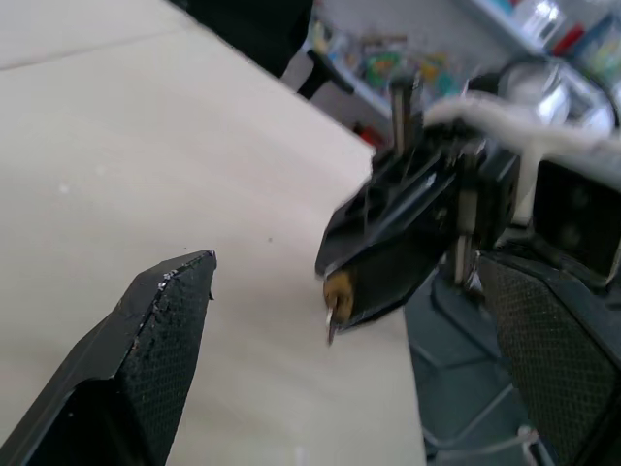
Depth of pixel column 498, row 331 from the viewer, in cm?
8.8 centimetres
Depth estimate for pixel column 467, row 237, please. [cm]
14.6 centimetres
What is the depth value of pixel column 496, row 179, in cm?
13.0 centimetres
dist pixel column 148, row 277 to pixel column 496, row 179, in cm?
11.3 centimetres
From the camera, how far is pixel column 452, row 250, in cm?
15.0 centimetres
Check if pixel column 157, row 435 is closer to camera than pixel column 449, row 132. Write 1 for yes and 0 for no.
1
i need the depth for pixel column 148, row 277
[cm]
7.4 centimetres
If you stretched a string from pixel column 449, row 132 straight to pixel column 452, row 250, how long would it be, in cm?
4.7 centimetres
